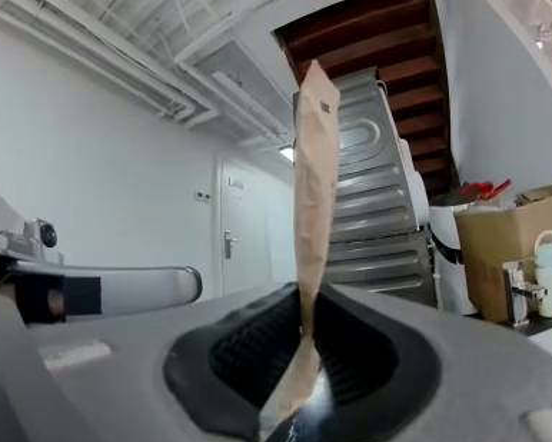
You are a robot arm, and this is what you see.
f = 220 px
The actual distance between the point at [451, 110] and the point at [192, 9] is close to 242.2 cm.
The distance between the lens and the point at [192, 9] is 114.6 cm.
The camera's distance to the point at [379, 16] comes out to 103.5 cm.
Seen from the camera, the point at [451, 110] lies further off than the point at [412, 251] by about 67.9 cm.
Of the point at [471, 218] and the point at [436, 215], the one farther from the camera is the point at [436, 215].
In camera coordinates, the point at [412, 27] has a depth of 106.6 cm.
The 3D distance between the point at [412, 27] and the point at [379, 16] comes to 32.0 cm.
